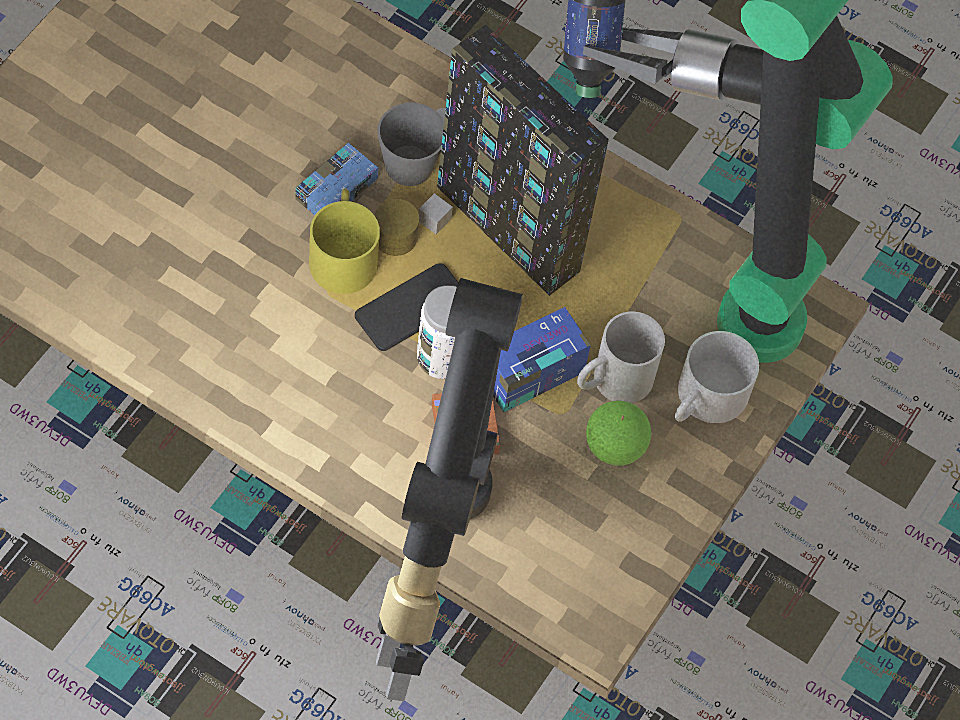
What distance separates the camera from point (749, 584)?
3979 millimetres

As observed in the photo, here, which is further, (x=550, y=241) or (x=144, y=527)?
(x=144, y=527)

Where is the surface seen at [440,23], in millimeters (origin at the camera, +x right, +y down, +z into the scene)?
(-68, -581, 4428)

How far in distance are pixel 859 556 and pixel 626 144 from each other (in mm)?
823

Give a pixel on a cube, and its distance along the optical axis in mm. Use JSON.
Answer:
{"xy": [435, 213], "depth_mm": 3347}

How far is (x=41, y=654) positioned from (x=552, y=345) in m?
1.077

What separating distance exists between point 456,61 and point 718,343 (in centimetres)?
49.7

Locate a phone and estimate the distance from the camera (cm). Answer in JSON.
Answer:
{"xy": [401, 308], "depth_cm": 330.4}

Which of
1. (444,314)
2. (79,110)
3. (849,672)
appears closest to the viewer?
(444,314)

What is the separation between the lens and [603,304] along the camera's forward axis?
333.8cm

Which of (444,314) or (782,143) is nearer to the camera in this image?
(782,143)

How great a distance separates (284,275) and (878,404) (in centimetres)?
122.8

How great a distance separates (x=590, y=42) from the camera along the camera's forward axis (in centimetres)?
304.3

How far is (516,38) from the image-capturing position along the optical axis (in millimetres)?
4425

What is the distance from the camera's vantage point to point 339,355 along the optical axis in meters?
3.275

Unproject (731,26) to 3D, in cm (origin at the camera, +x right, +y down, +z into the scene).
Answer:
(43.8, -58.1, 447.0)

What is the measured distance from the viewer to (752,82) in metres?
2.977

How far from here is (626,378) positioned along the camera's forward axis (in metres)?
3.211

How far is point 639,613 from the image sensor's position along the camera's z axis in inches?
123.61
